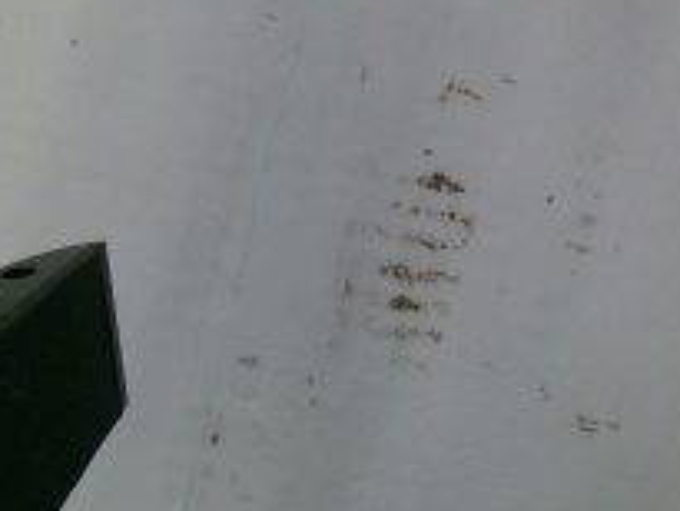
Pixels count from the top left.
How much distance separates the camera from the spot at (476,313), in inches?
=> 10.3 inches
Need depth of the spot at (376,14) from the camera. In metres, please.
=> 0.258 metres
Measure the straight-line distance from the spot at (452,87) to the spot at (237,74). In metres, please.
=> 0.078 metres
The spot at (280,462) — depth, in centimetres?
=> 27.1 centimetres
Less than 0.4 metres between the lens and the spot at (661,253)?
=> yep
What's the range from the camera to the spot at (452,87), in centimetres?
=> 25.7 centimetres
